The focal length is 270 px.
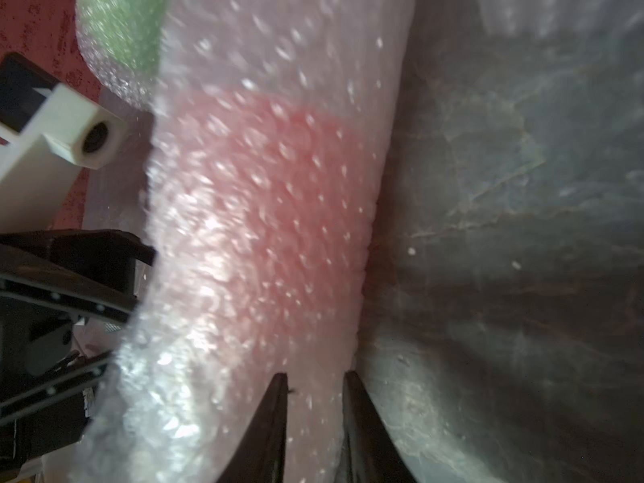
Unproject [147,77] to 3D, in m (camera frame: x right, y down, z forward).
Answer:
(-0.171, -0.150, 0.255)

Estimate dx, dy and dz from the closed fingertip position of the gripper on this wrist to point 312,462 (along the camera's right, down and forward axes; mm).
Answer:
(-1, 41, 23)

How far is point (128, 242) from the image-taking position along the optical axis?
184 millimetres

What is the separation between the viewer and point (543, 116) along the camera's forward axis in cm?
10.0

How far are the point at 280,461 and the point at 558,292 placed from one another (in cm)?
10.3

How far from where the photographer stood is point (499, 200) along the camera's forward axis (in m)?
0.106

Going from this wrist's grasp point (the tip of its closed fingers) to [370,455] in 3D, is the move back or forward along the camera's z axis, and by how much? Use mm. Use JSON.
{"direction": "back", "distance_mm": 33}

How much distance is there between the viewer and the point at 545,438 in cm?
9.5

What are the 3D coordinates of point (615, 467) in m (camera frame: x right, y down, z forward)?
(0.087, 0.063, 0.086)

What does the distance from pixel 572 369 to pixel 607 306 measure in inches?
0.84

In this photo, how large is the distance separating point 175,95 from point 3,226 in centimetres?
12.2

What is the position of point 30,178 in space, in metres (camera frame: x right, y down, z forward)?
(-0.146, -0.029, 0.128)

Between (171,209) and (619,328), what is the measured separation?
152 mm

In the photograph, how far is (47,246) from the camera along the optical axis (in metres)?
0.134

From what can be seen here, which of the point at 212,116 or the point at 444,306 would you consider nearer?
the point at 212,116

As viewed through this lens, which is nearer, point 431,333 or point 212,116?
point 212,116

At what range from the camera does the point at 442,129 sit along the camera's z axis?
120mm

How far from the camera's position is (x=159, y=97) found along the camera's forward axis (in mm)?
102

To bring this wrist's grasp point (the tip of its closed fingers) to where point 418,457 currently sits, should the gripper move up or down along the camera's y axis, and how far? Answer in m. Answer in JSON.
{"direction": "down", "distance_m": 0.036}

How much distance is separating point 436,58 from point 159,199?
0.132 metres

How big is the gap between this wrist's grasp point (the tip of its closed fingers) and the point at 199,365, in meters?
0.044

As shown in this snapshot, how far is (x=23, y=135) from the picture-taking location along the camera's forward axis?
120 mm

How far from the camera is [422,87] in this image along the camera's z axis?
126 mm

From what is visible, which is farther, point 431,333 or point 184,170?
point 431,333

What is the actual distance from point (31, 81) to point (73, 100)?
0.69 inches
